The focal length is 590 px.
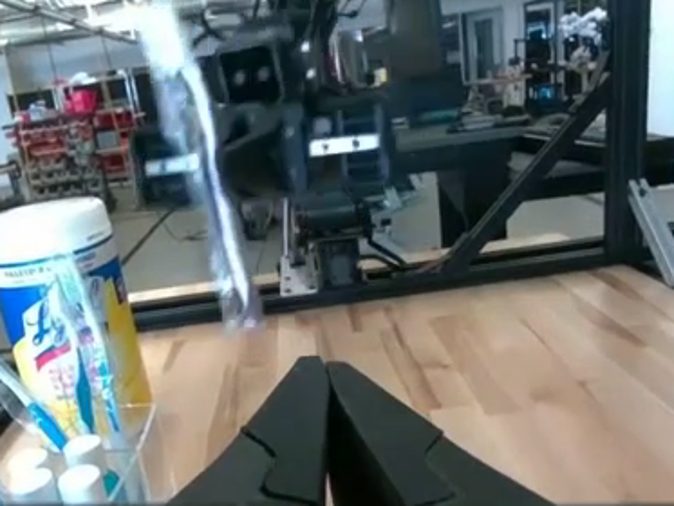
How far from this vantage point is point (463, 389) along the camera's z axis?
53.2 cm

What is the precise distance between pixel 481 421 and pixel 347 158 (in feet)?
0.795

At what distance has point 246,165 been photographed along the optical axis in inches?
13.64

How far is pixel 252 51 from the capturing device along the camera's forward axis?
0.375 m

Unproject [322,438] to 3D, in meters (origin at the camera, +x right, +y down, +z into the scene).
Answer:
(-0.002, 0.023, 0.073)

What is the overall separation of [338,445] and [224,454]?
0.025m

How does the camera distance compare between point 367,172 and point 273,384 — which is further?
point 273,384

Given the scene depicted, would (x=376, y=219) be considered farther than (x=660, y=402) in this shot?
Yes

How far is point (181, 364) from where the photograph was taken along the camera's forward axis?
632 millimetres

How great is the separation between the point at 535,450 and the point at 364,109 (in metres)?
0.274

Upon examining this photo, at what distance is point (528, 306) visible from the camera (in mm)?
697

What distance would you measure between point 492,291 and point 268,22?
1.565ft

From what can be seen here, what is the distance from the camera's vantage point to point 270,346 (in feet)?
2.155

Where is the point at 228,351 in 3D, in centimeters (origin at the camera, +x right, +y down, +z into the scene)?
(-12.6, 11.3, 65.7)

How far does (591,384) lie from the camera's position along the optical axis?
52.8cm

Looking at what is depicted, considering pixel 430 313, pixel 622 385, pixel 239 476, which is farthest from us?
pixel 430 313

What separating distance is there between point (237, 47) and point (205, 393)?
1.115 ft

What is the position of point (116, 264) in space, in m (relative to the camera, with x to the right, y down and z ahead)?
(-0.193, 0.010, 0.493)

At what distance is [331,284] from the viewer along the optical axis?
0.777 m

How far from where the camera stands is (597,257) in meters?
0.795

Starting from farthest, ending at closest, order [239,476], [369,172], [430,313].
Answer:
1. [430,313]
2. [369,172]
3. [239,476]

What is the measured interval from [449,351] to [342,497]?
535mm

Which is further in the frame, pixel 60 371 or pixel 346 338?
pixel 346 338
